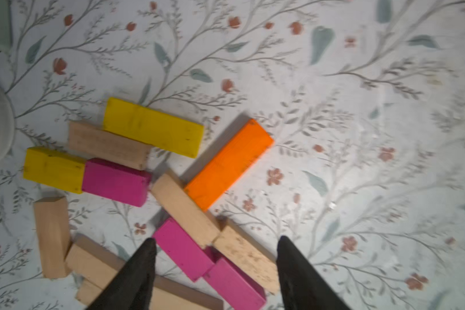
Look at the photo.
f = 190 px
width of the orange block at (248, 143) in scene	1.1 inches
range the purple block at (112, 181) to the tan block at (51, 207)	2.7 inches
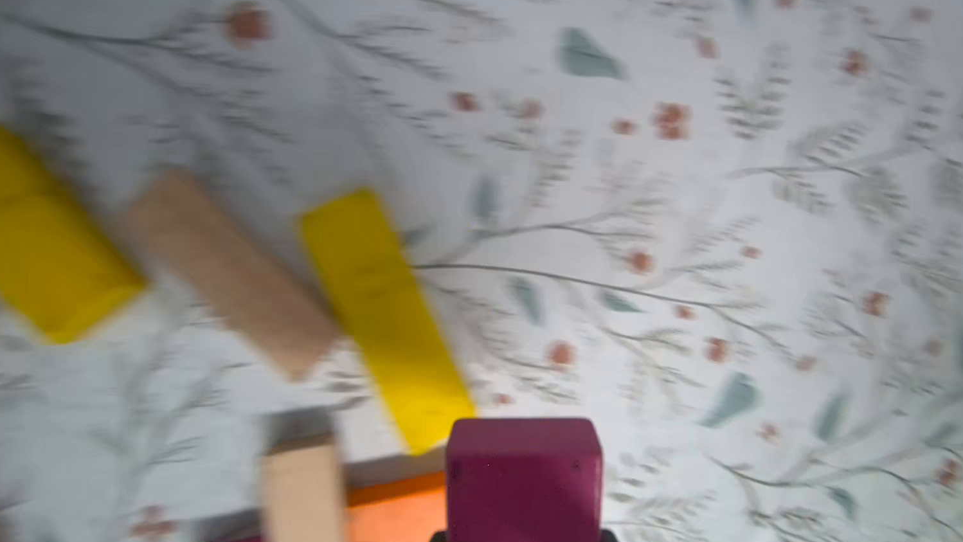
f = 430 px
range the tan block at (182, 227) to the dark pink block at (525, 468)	5.4 inches
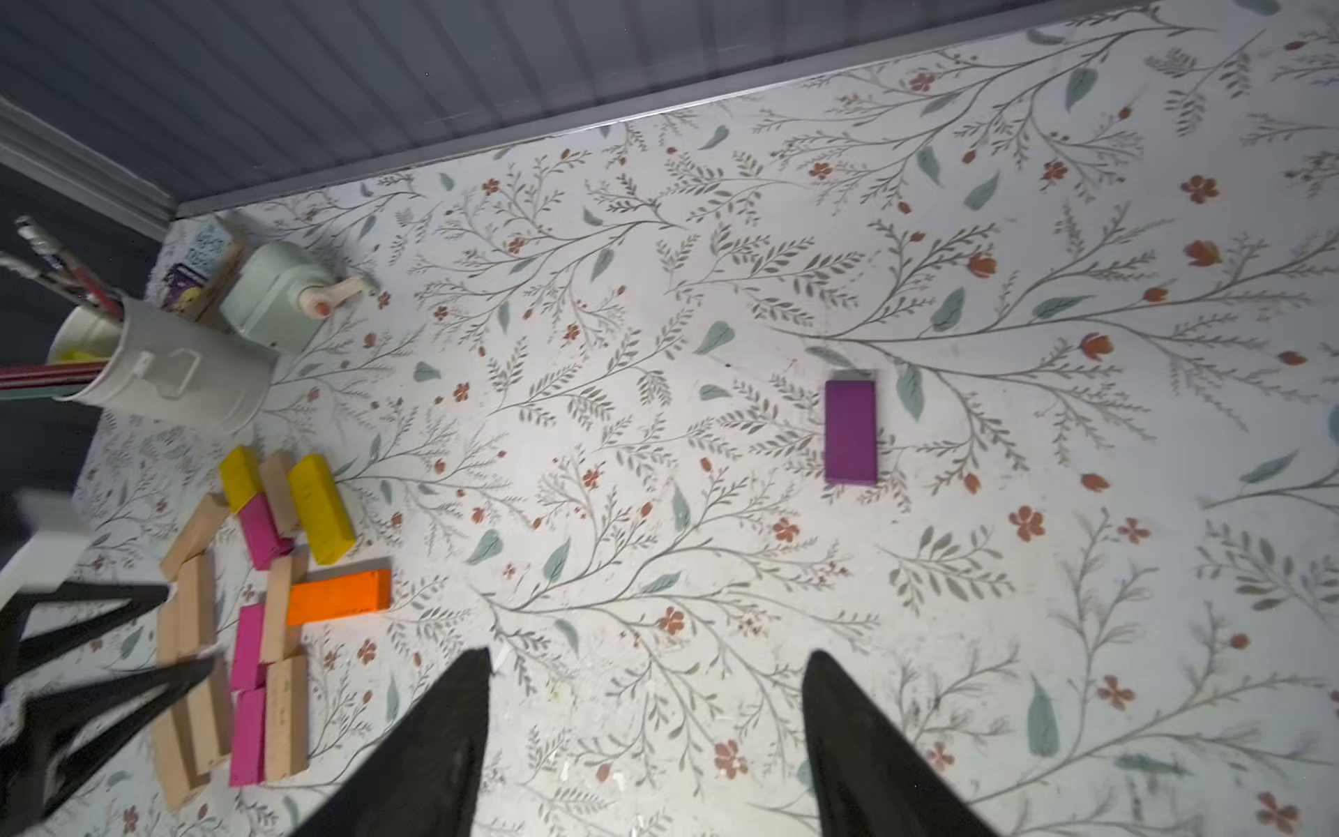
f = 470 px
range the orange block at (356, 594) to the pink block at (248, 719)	4.8 inches
